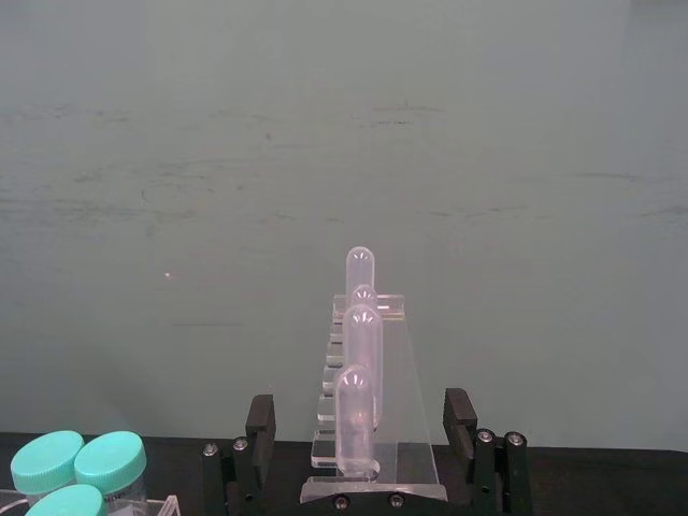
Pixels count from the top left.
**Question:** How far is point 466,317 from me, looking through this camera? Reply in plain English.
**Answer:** Point 466,317 lies at roughly 64.4 centimeters from the camera.

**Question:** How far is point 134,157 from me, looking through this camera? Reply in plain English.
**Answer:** Point 134,157 lies at roughly 58.4 centimeters from the camera.

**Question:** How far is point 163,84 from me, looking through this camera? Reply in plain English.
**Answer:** Point 163,84 lies at roughly 54.7 centimeters from the camera.

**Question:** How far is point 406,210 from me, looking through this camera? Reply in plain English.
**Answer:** Point 406,210 lies at roughly 58.7 centimeters from the camera.

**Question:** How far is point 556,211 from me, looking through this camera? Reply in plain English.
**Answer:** Point 556,211 lies at roughly 57.5 centimeters from the camera.

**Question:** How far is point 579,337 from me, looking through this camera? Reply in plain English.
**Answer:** Point 579,337 lies at roughly 64.4 centimeters from the camera.

